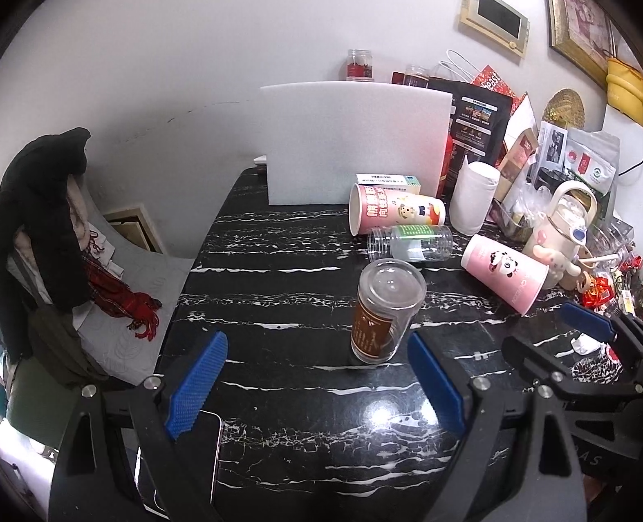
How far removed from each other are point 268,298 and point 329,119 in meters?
0.33

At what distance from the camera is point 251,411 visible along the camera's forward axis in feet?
0.78

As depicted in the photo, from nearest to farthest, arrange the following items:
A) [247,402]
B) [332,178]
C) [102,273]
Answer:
1. [247,402]
2. [332,178]
3. [102,273]

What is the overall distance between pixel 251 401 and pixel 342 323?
15.2cm

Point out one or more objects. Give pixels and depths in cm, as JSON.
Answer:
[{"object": "chair", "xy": [142, 286], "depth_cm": 72.5}, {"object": "black marble table", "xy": [282, 405], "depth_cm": 24.5}, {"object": "white foam board", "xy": [355, 139], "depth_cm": 42.7}, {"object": "brown label", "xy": [371, 331], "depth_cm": 22.2}, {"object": "phone", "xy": [201, 449], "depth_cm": 19.5}]

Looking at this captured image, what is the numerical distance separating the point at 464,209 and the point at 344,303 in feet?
0.98

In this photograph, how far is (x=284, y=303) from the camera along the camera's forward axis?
1.135 ft

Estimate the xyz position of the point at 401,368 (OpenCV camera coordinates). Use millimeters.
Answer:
(97, 129, 273)

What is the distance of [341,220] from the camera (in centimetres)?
47.7

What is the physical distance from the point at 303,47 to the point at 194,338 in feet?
2.18

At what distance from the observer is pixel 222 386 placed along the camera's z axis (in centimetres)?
25.8

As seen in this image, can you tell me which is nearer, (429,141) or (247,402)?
(247,402)

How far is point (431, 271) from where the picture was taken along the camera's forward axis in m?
0.38

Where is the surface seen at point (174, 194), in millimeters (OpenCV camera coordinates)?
(-505, -227, 735)

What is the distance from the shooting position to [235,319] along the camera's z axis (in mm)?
326

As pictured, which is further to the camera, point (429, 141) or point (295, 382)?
point (429, 141)

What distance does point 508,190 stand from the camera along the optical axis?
1.404 ft

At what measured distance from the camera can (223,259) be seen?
40.9 cm
